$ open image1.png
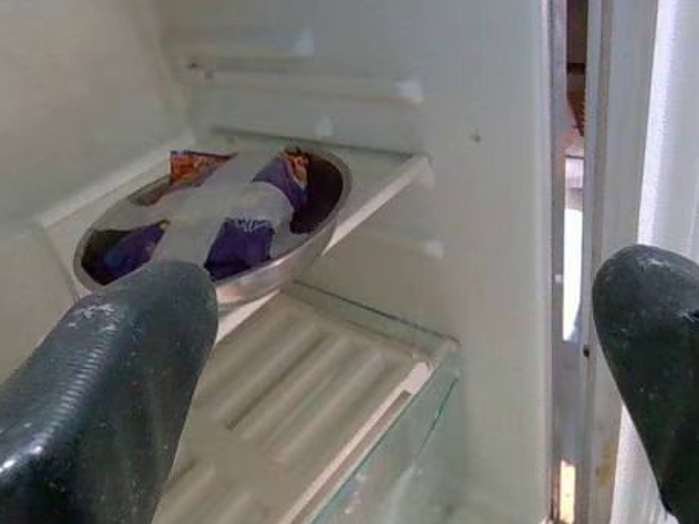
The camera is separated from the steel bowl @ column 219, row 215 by 0.345m.
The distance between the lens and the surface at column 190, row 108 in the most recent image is 0.568m.
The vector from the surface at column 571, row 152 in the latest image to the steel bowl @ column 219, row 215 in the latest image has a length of 0.213m.
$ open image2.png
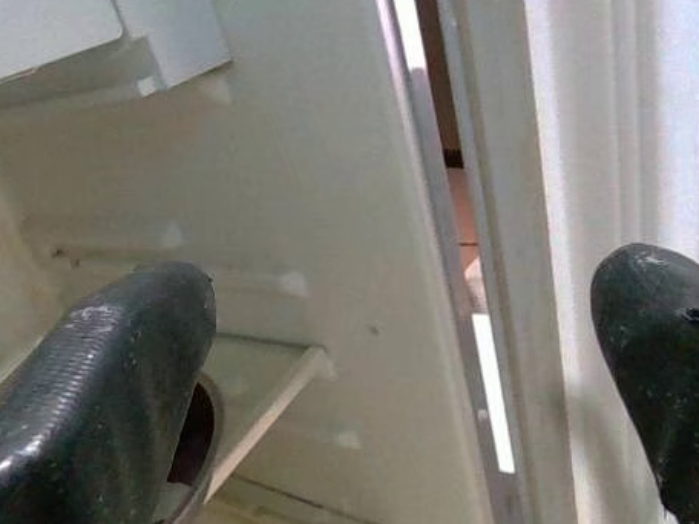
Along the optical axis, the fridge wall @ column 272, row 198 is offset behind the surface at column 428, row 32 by 0.079m.
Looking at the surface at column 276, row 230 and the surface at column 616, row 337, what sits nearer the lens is the surface at column 616, row 337.
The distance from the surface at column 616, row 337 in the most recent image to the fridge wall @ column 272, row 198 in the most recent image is 0.252m.
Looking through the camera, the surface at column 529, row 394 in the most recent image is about 0.287m away.
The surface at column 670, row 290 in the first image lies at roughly 0.082m from the camera.
